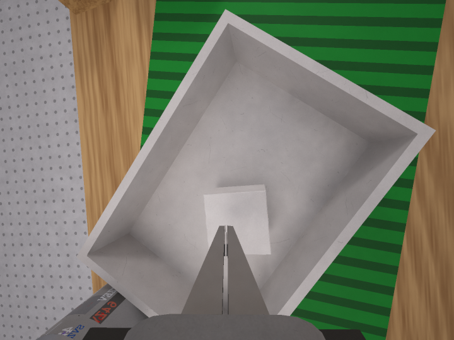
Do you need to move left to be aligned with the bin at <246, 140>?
Nope.
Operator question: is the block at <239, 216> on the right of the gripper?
Yep.
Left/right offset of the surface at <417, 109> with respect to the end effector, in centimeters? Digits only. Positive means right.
17.9
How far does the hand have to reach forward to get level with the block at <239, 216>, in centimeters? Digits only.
1.8
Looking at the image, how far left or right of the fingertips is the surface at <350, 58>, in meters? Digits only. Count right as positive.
0.120
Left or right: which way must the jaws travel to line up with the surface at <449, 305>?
right
